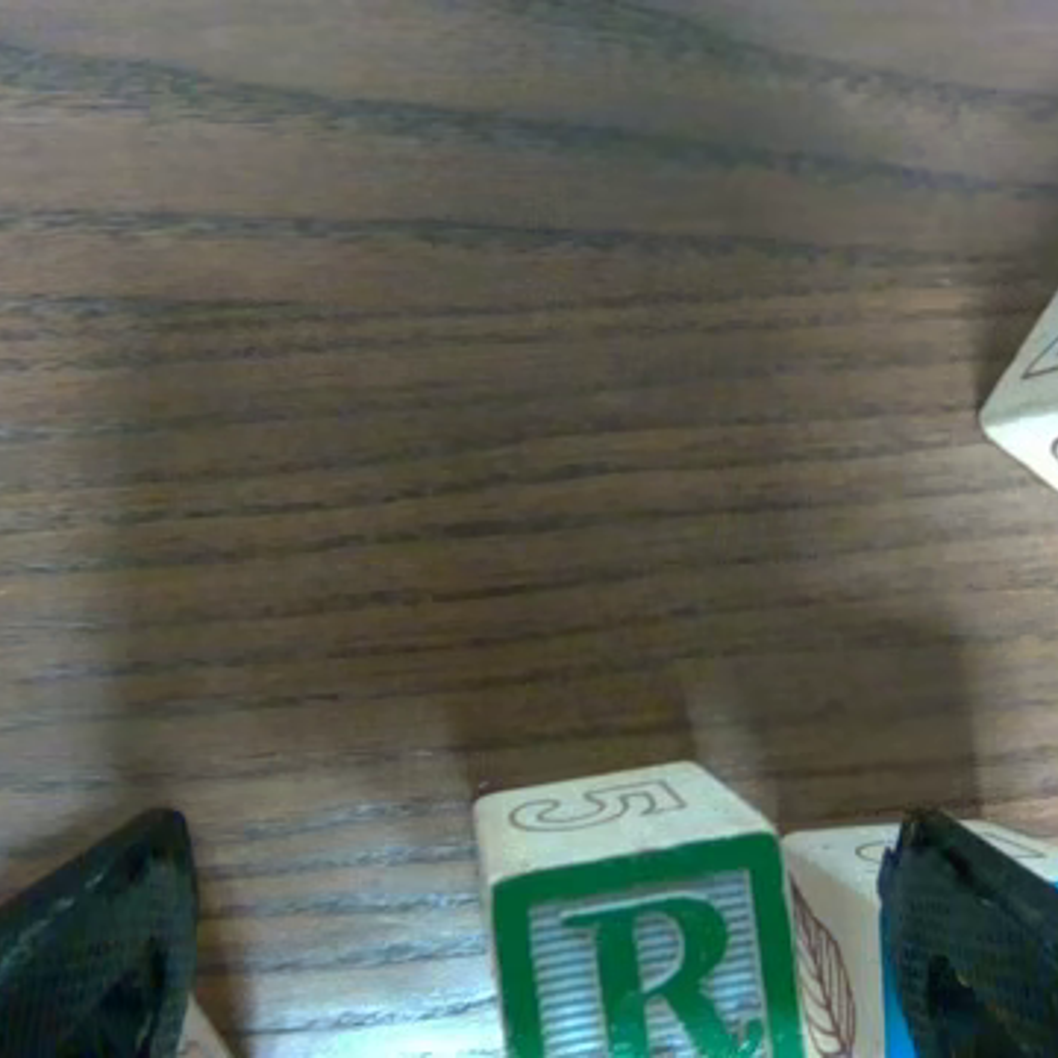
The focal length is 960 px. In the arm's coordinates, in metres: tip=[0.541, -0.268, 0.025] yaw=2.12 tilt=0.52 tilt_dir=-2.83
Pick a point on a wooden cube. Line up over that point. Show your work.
Wooden cube: pixel (633, 891)
Where the gripper would land: (524, 868)
Gap right in the image ~ 0.011 m
Gap up in the image ~ -0.002 m
Image right, in the arm's axes = (cos(yaw), sin(yaw)) = (cos(2.12), sin(2.12)) = (-0.522, 0.853)
Image up, in the arm's axes = (-sin(yaw), cos(yaw)) = (-0.853, -0.522)
Move = gap right * image right + gap up * image up = 0.011 * (-0.522, 0.853) + (-0.002) * (-0.853, -0.522) = (-0.004, 0.010) m
New position = tip + move = (0.541, -0.268) + (-0.004, 0.010) = (0.537, -0.258) m
Distance to move = sqrt((-0.004)**2 + 0.010**2) = 0.011 m
Lined up to begin with (within 0.02 m)? 0.011 < 0.02, so yes
